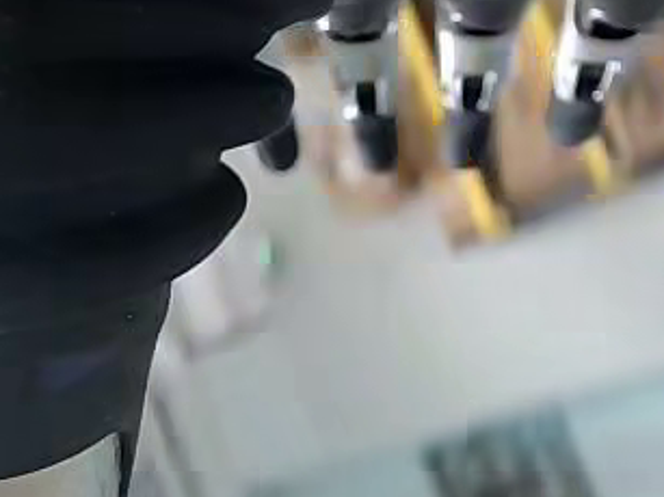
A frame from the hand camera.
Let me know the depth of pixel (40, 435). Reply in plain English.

About 0.066 m.

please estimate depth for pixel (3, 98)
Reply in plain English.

Roughly 0.049 m from the viewpoint.

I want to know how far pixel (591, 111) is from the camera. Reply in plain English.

Around 0.163 m.

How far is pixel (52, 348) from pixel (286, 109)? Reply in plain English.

0.032 m

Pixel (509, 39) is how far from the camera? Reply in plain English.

Close to 0.145 m.

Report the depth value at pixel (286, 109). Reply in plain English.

Close to 0.068 m.

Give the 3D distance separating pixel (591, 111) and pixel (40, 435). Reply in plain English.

They're about 0.145 m apart.

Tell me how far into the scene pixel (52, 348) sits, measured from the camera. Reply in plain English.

The camera is 0.063 m from pixel (52, 348).

